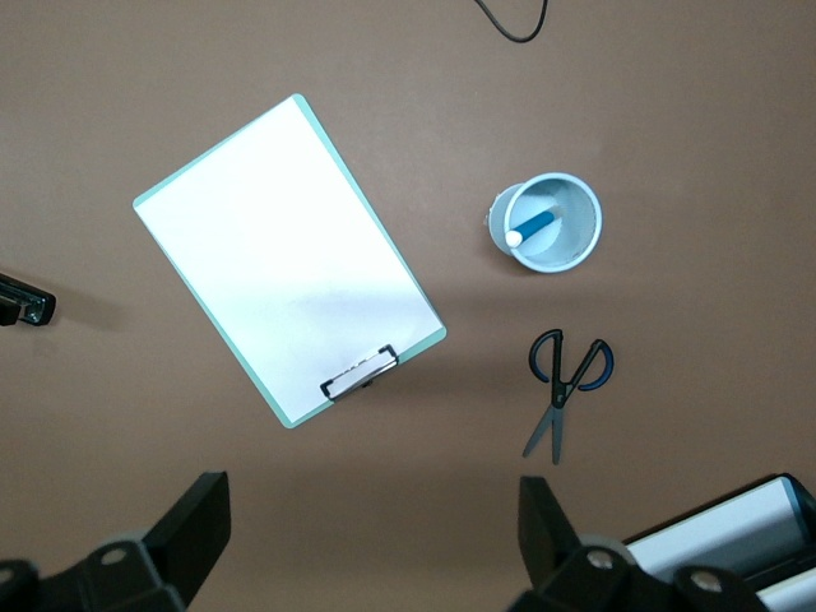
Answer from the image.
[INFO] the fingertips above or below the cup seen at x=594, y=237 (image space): below
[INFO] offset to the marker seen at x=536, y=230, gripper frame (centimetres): right: 14.6; up: 10.0; forward: 36.9
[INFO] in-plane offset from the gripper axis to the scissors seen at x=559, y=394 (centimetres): right: 18.6; down: 8.7
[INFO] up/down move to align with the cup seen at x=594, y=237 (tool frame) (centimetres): up: 9.0
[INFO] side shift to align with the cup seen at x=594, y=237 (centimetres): right: 18.3
